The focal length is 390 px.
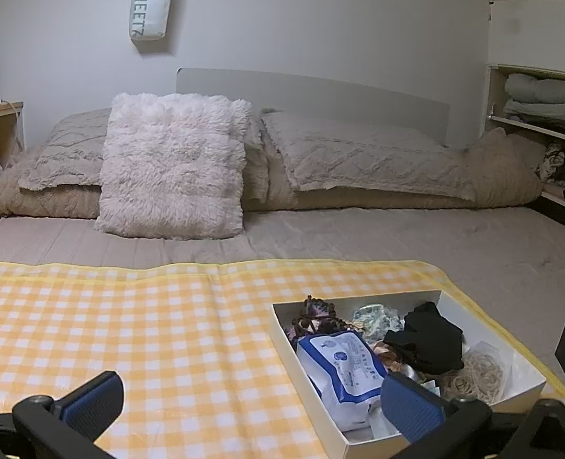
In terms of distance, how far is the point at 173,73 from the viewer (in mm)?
1267

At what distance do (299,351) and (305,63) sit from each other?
1219 millimetres

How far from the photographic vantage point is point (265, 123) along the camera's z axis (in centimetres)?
133.6

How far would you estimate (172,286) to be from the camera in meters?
0.671

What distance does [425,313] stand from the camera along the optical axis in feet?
2.019

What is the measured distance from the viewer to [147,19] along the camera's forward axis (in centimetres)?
108.1

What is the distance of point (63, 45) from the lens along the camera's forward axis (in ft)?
3.614

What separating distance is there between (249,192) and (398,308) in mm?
582

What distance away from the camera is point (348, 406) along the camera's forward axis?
1.211 feet

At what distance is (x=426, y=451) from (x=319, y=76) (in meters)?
1.501

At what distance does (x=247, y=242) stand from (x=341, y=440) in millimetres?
610

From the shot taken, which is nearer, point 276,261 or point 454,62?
point 276,261

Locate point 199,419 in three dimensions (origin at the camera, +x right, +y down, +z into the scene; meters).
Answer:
(-0.091, 0.209, 0.390)

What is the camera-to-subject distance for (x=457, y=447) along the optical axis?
0.070 metres

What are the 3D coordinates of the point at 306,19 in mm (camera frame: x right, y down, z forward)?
(104, -800, 1326)

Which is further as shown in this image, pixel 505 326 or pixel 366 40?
pixel 366 40

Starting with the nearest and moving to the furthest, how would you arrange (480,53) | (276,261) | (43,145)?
1. (276,261)
2. (43,145)
3. (480,53)
